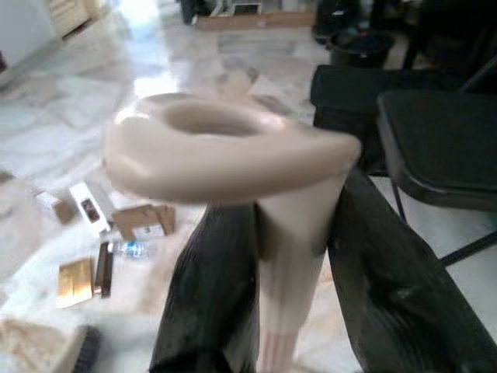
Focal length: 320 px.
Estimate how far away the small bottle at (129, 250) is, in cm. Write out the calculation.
Actual size ≈ 12.5 cm
Edge pixels: (112, 250), (154, 250)
Apparent size = 154 - 112 = 42 px
Distance = focal length * actual size / apparent size = 320 * 12.5 / 42 = 95.2 cm
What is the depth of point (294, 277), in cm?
9.2
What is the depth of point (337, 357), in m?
0.705
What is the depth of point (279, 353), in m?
0.123
